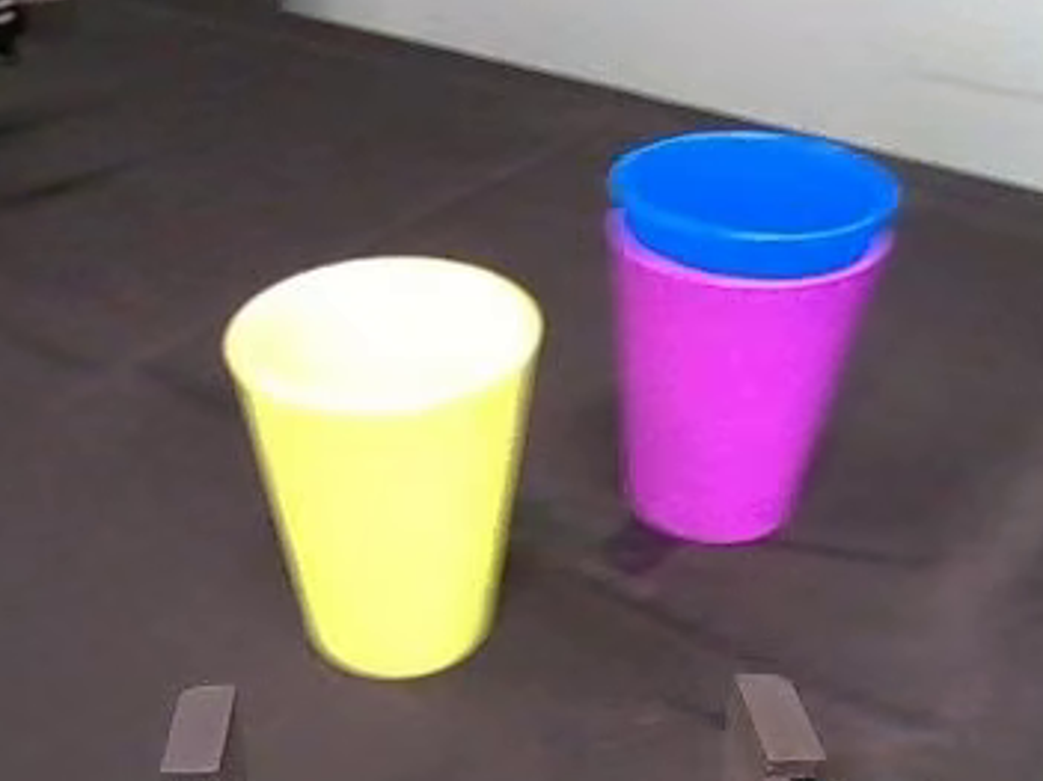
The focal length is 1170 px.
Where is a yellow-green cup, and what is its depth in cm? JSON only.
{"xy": [390, 461], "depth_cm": 22.7}
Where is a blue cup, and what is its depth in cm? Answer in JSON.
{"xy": [756, 206], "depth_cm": 29.8}
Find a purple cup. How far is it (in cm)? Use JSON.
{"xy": [732, 390], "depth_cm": 26.9}
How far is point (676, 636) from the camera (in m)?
0.283
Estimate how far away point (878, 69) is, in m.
0.772
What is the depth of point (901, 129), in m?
0.777
